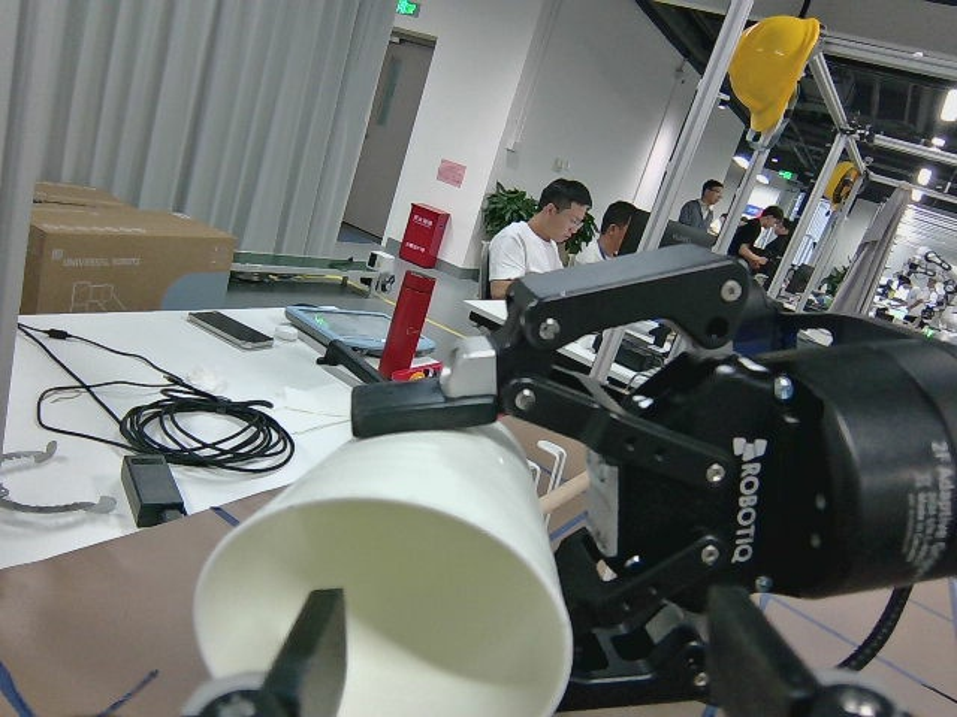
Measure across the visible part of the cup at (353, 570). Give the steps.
Real size ≈ 7.7 cm
Edge pixels: (202, 570), (555, 570)
Size in the image = 555 - 202 = 353 px
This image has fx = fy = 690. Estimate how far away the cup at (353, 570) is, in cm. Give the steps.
Depth = focal length × real size / size in the image = 690 × 7.7 / 353 = 15.1 cm
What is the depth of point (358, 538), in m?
0.16
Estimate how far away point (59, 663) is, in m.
0.47
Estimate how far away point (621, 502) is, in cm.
20.8
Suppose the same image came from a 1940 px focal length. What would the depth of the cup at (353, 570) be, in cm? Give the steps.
Depth = focal length × real size / size in the image = 1940 × 7.7 / 353 = 42.3 cm
